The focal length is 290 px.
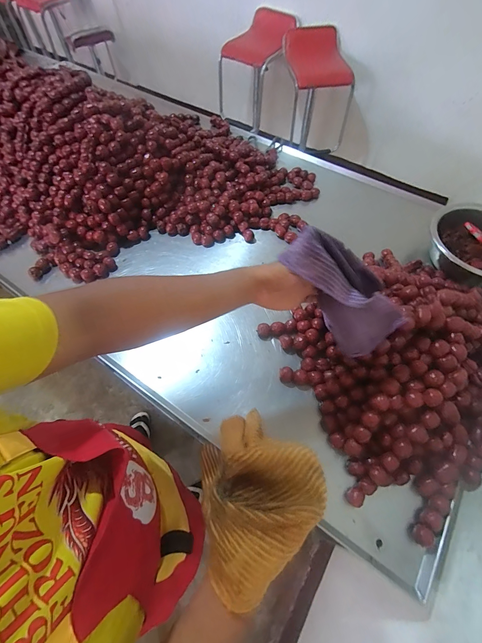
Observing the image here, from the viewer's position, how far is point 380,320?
0.536 metres

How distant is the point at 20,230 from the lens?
96.8cm

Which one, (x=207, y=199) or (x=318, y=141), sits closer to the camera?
(x=207, y=199)

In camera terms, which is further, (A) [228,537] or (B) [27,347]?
(A) [228,537]

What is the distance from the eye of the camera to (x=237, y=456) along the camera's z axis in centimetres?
39.2

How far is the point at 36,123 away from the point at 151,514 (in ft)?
3.945

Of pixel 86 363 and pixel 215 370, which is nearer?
pixel 215 370

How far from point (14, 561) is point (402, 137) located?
286.6cm

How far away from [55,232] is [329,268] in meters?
0.863

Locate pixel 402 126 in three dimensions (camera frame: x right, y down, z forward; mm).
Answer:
(1192, -1438, 2158)

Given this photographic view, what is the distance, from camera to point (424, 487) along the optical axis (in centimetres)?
59.8

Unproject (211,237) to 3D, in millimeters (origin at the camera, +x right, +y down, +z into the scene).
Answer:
(-98, -280, 973)

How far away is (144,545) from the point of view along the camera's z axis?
1.233ft

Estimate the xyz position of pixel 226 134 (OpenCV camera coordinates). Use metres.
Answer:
(-0.062, -0.796, 1.246)

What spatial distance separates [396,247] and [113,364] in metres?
1.065

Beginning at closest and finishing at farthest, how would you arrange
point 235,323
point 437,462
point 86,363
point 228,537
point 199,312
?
point 228,537 → point 199,312 → point 437,462 → point 235,323 → point 86,363

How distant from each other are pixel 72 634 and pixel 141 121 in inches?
46.15

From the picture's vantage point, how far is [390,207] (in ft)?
3.495

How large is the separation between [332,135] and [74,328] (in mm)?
2283

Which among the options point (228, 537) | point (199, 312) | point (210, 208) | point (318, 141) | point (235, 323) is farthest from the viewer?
point (318, 141)

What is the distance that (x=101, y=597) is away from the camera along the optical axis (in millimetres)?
272

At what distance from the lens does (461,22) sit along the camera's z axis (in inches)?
63.92

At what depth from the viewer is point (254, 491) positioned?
1.322ft
